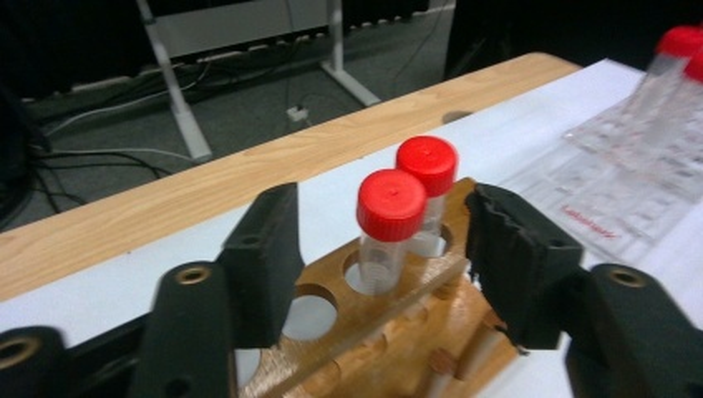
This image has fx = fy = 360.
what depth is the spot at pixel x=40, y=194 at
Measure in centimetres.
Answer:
118.6
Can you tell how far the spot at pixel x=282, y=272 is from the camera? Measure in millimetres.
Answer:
85
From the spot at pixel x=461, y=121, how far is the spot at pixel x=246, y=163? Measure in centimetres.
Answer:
22.6
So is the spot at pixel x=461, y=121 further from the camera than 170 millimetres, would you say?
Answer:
Yes
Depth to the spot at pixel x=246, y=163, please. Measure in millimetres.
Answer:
358
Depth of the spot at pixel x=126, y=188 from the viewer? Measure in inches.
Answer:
47.8
